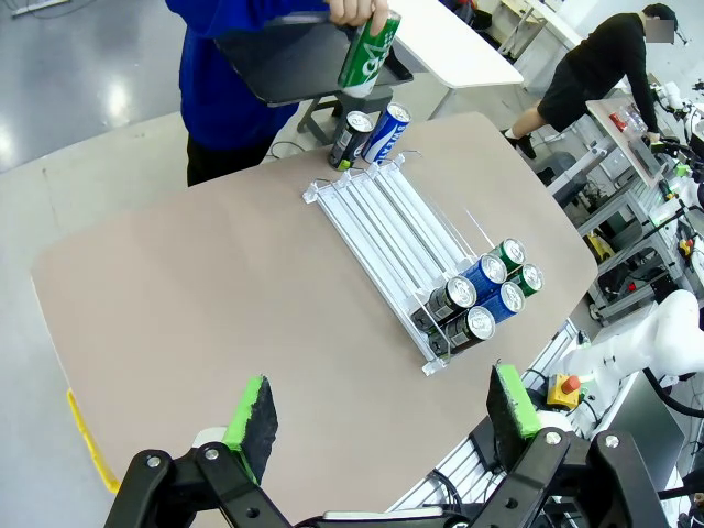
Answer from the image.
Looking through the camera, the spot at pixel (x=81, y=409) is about 42 centimeters away.
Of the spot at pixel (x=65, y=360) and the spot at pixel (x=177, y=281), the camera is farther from the spot at pixel (x=177, y=281).
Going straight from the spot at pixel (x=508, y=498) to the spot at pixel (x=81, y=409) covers 53 centimeters.
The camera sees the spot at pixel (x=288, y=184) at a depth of 69 centimeters.
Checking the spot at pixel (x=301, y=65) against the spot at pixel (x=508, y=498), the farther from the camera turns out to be the spot at pixel (x=301, y=65).
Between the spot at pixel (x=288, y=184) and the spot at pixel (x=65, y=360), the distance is 47 centimeters.
